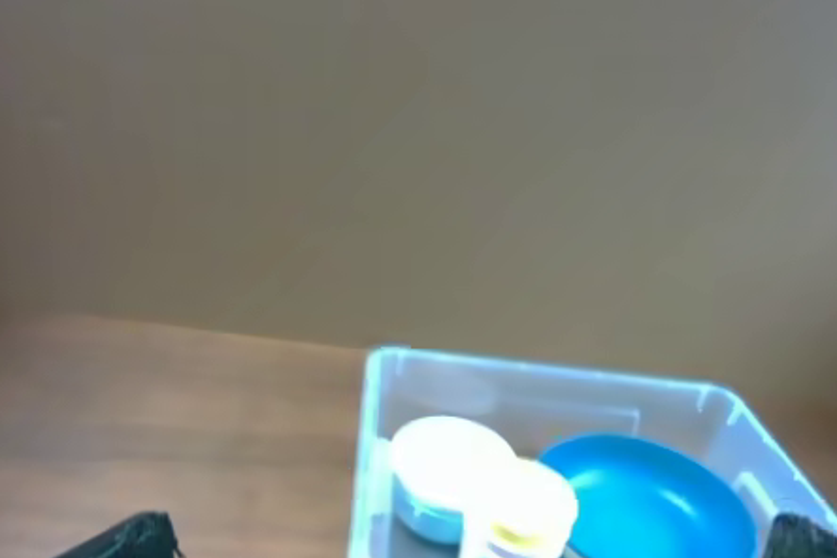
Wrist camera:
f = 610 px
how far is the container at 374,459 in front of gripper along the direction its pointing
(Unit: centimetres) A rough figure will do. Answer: 30 cm more.
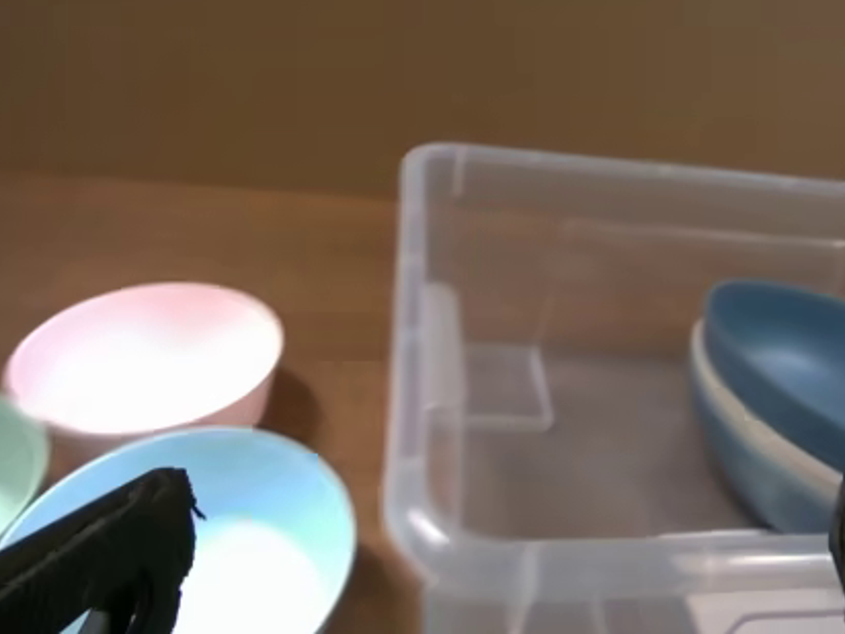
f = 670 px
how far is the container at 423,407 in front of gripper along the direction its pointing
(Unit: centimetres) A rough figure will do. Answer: 8 cm more.
